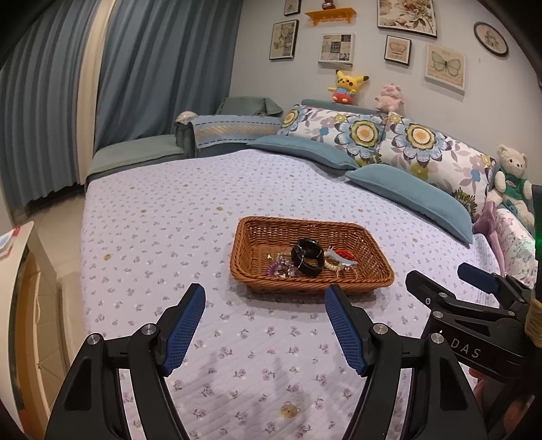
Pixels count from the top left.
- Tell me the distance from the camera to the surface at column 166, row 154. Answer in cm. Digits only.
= 120.1
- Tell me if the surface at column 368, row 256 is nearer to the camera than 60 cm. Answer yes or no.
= yes
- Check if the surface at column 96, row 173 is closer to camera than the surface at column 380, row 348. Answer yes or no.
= no
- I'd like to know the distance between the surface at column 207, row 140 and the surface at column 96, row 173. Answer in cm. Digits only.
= 72.6
